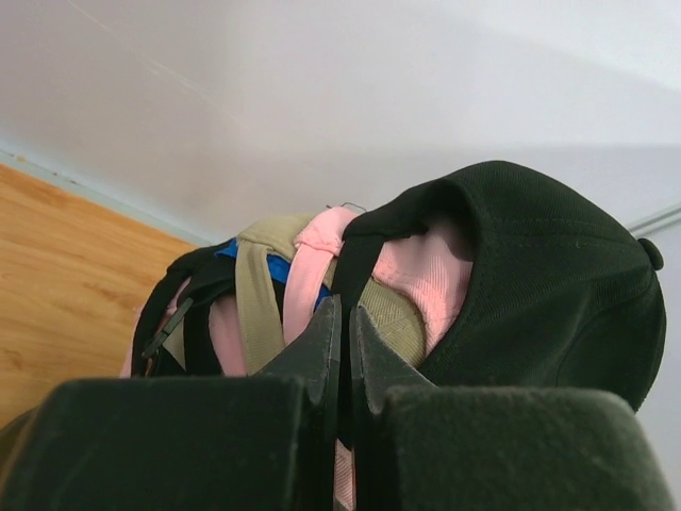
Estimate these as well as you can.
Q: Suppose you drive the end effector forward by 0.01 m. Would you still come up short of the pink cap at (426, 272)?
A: Yes.
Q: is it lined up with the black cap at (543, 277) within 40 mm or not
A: No.
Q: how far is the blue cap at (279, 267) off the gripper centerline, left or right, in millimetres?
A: About 28 mm to the left, I think.
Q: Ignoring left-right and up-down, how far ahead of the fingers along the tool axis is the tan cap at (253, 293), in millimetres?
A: That'd be 13 mm.
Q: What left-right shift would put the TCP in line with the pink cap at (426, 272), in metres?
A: 0.031 m to the right or so.
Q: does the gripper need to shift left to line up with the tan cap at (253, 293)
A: Yes.
